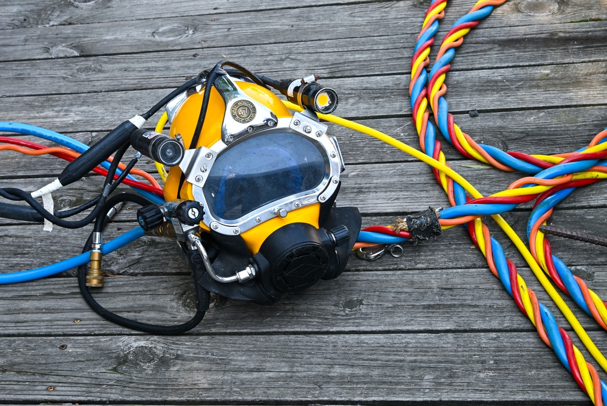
the yellow diving helmet est. width (feet) = 1.1
object length the clear visor lens @ x=262, y=173 (feet) = 0.6
longest extent of the brass hose fitting @ x=95, y=263 (feet) = 0.3
